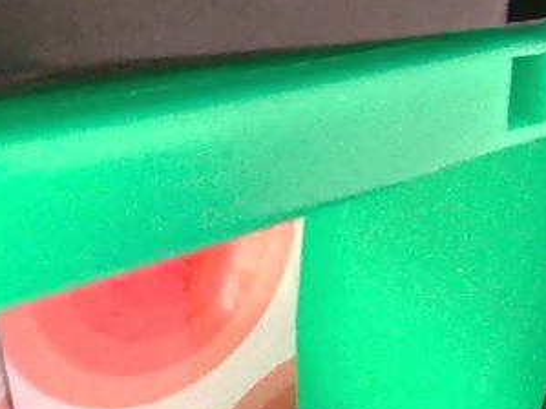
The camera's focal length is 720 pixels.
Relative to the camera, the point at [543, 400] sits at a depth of 0.098 m.
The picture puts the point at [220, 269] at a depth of 0.123 m.
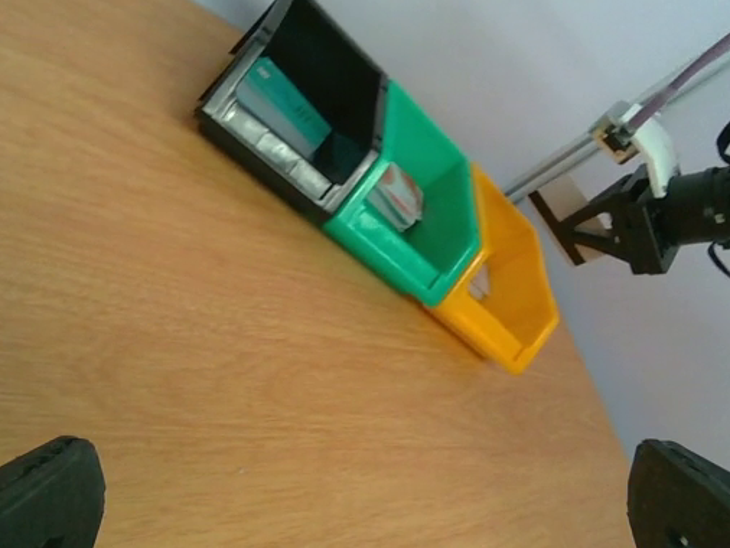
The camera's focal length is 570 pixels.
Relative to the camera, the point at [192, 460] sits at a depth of 0.272 m.
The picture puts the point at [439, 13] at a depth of 0.593 m.
